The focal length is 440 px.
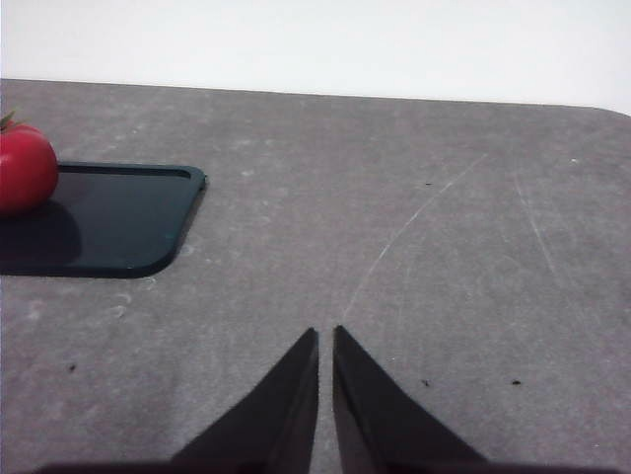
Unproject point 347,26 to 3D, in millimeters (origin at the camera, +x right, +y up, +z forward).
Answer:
(34, 298, 635)

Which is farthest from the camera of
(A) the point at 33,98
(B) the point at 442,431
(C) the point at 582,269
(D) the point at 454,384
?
(A) the point at 33,98

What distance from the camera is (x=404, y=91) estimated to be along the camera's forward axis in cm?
68.6

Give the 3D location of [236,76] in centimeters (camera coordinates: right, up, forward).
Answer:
(-13.1, 24.0, 67.2)

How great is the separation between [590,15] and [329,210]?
1.718 ft

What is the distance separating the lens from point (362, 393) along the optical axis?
86mm

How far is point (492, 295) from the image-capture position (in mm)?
320

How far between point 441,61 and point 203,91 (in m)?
0.359

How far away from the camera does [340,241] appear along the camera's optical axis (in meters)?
0.365

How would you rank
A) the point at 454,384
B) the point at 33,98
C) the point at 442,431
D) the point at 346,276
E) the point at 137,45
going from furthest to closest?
the point at 137,45
the point at 33,98
the point at 346,276
the point at 454,384
the point at 442,431

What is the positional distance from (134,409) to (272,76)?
1.816 feet

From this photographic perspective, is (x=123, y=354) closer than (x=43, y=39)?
Yes

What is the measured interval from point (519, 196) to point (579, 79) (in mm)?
357

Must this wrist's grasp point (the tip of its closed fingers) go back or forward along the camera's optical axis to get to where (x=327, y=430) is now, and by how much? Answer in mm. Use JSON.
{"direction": "forward", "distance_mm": 101}

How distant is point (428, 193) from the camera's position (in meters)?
0.448

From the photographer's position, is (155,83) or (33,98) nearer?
(33,98)

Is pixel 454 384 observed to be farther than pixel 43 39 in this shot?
No

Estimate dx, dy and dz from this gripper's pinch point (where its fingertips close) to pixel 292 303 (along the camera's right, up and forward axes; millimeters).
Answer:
(-22, -16, 177)

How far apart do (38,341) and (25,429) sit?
60 mm

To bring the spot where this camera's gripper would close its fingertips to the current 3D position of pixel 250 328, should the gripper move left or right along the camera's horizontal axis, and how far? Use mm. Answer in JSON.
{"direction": "left", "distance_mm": 47}

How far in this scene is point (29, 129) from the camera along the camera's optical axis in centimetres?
35.0

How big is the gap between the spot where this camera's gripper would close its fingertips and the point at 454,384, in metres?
0.159

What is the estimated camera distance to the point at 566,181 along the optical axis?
1.604ft

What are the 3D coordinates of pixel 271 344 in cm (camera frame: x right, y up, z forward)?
(-3.1, -6.6, 27.0)

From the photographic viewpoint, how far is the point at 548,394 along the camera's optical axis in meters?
0.251

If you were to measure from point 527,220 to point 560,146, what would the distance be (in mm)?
221

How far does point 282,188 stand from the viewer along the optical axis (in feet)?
1.434
